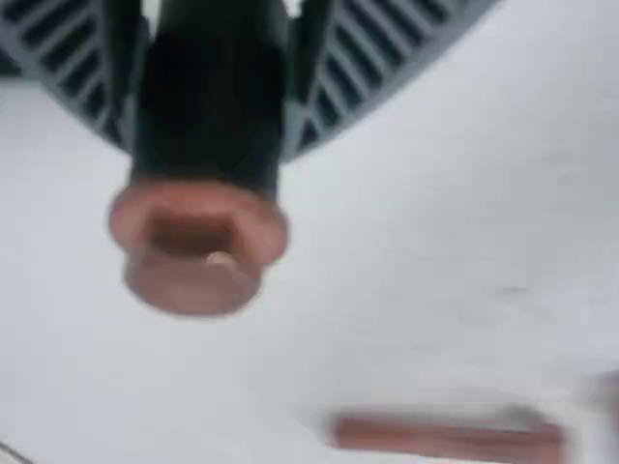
The depth at the black sleeve seen at x=209, y=97 is 9.7 centimeters.
The depth at the point at x=185, y=36 is 10.4 centimeters.
The depth at the point at x=186, y=232 is 9.2 centimeters.
The depth at the point at x=188, y=231 is 9.2 centimeters.
